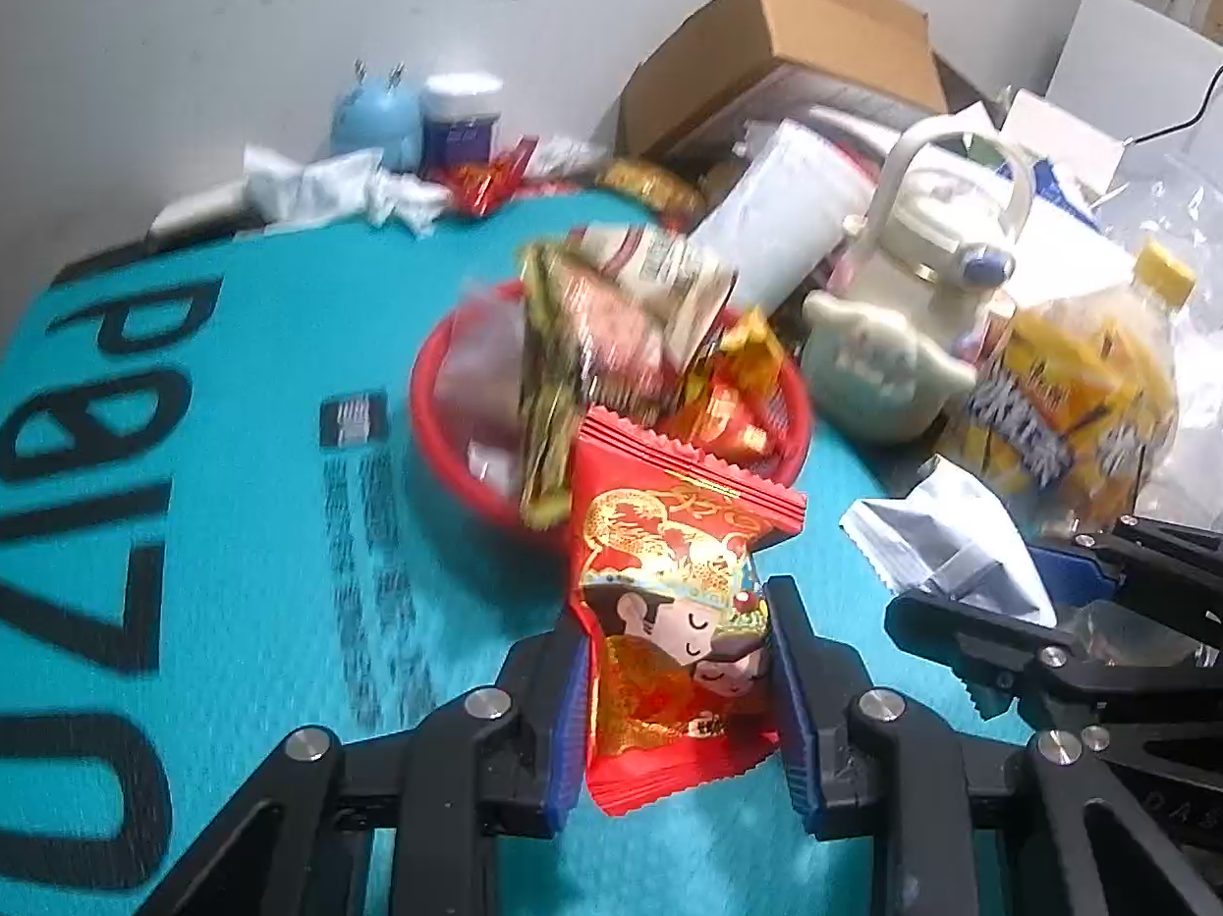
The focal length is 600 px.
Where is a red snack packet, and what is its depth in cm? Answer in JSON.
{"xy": [667, 531], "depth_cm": 11.4}
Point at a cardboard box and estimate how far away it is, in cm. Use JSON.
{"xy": [804, 30], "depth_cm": 39.3}
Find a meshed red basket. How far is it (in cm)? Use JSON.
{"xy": [421, 398], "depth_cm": 23.2}
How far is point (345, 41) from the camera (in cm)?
38.8
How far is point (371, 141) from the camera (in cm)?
41.0
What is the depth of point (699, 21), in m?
0.43
